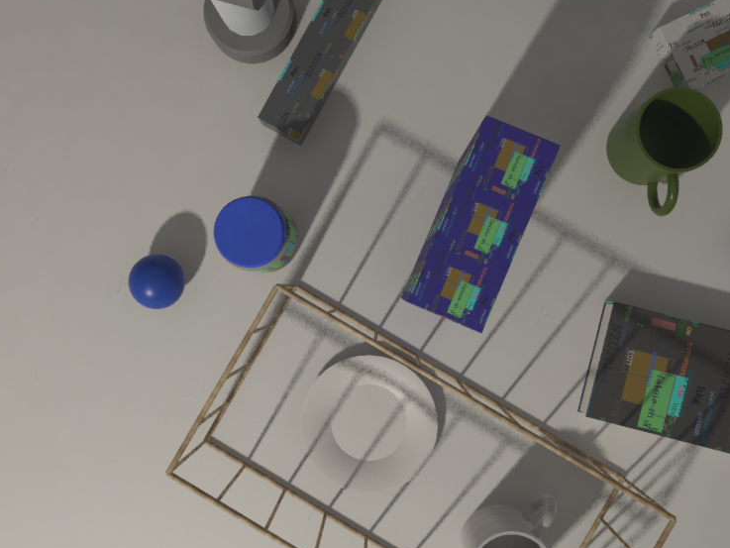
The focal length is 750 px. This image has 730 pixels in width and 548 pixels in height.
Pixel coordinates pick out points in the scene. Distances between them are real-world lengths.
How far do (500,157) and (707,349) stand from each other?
1.103 ft

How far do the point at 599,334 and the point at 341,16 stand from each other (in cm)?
42.0

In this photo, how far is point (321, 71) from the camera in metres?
0.763

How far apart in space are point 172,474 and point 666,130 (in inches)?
23.34

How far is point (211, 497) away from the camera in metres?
0.653

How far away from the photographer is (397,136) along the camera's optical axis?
79.7 centimetres

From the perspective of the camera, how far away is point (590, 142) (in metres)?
0.792

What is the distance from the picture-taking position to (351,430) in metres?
0.789

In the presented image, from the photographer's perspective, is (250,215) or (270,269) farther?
(270,269)

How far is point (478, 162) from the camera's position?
579 mm

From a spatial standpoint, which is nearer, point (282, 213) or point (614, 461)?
point (282, 213)

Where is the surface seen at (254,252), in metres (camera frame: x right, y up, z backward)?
(-0.102, 0.020, -0.691)

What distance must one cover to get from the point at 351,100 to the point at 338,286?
0.198 meters

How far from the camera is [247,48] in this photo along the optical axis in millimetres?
767

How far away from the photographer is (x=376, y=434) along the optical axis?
0.788 m

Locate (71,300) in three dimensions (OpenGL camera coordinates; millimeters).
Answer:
(-313, -29, -803)
